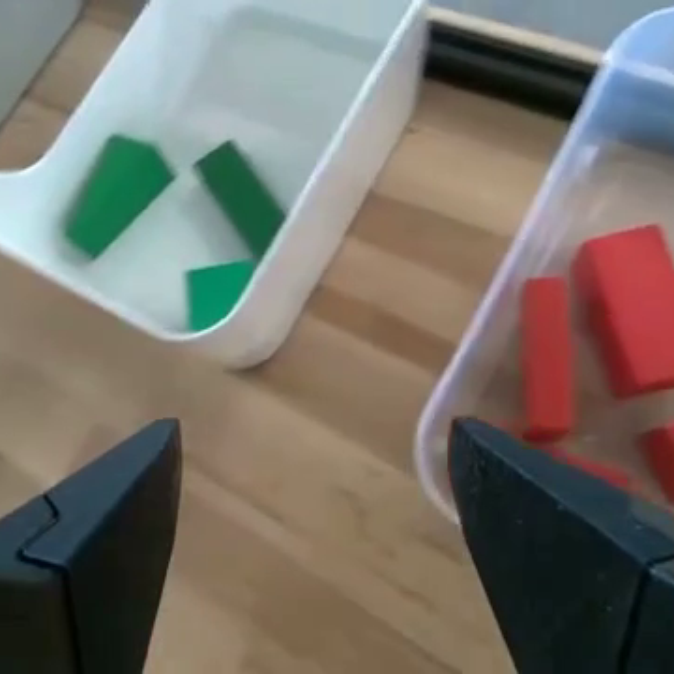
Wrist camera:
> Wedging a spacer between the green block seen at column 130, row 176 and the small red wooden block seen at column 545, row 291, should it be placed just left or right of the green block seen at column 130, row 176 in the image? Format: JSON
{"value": "right"}
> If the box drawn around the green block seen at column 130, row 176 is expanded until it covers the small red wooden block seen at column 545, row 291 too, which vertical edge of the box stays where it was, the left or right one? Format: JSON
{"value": "left"}
